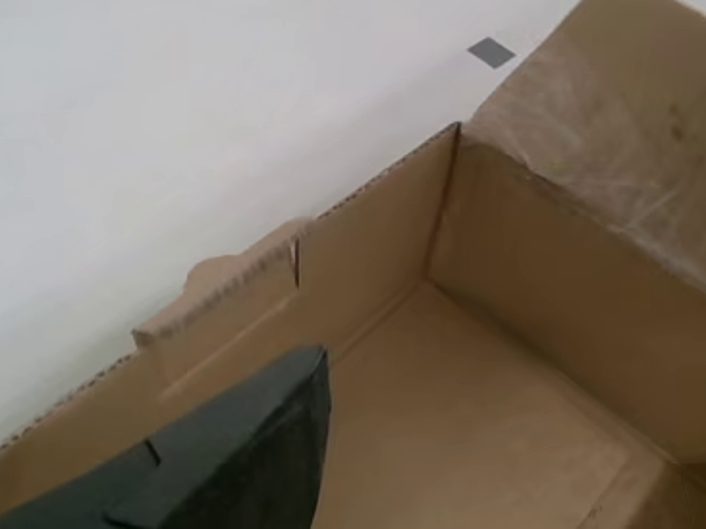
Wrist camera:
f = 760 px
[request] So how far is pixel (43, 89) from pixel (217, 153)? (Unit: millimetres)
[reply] 107 mm
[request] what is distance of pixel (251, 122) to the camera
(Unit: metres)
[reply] 0.442 m
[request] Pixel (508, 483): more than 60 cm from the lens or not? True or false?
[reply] False
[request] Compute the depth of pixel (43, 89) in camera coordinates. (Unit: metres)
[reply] 0.446 m
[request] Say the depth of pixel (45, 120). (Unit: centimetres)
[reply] 43.2 cm
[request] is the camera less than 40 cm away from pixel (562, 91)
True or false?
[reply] True
